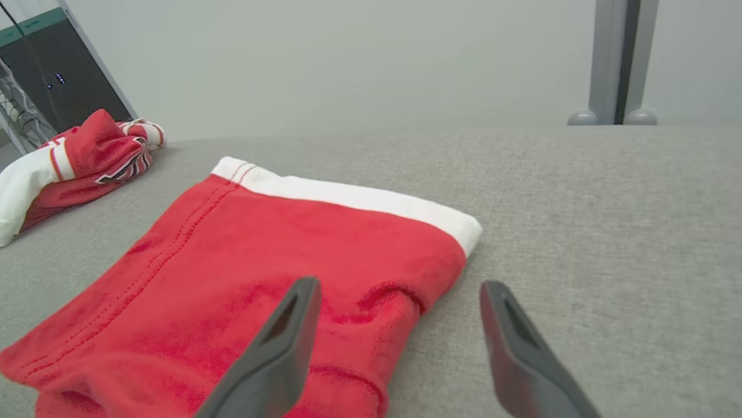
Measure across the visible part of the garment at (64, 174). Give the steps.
Physical size ≈ 5.8 cm
Edges: (46, 143), (81, 202)
Size in the image = √((81 − 46)² + (202 − 143)²) = 69 px
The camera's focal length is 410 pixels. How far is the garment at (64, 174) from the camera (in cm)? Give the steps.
Depth = focal length × physical size ÷ size in the image = 410 × 5.8 ÷ 69 = 34.5 cm
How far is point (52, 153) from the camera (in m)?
0.346
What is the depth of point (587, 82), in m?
0.515
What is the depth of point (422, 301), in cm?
16.0
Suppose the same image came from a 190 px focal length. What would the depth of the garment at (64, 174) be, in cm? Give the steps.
Depth = focal length × physical size ÷ size in the image = 190 × 5.8 ÷ 69 = 16.0 cm
